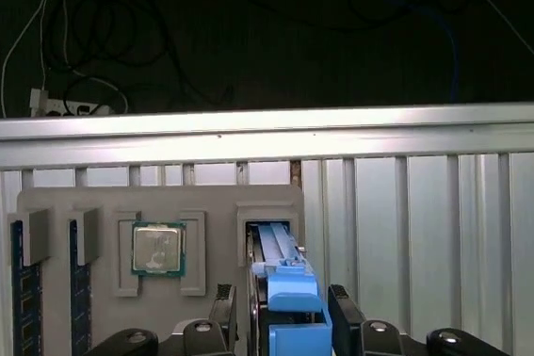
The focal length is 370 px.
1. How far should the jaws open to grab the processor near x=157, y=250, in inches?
about 1.4 inches
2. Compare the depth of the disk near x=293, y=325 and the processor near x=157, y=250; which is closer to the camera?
the disk
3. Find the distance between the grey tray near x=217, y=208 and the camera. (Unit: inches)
about 10.6 inches
